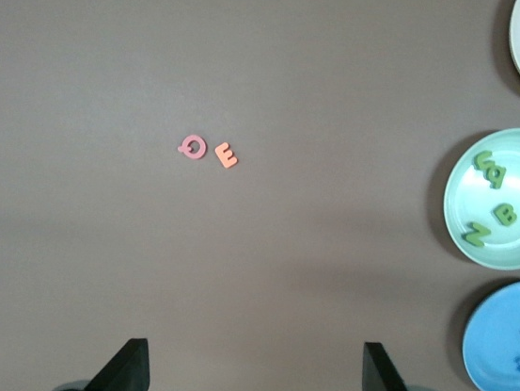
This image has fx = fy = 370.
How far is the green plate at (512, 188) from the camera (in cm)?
52.7
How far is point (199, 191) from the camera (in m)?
0.53
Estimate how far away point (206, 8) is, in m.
0.49
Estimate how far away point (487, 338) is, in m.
0.55
